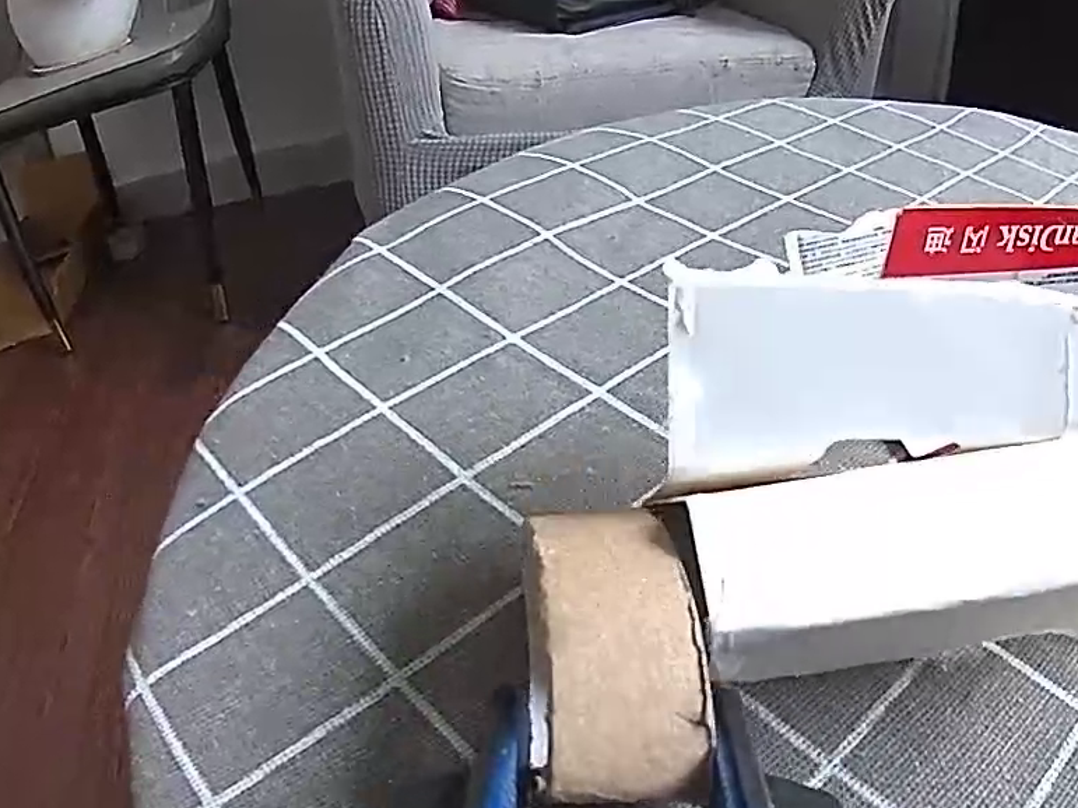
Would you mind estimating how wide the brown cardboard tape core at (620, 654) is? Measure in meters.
0.023 m
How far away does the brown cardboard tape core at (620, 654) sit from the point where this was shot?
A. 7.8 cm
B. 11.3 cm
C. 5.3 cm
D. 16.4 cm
B
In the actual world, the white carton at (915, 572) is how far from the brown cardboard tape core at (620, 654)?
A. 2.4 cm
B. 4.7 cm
B
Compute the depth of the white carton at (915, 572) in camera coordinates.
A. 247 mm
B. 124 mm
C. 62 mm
B
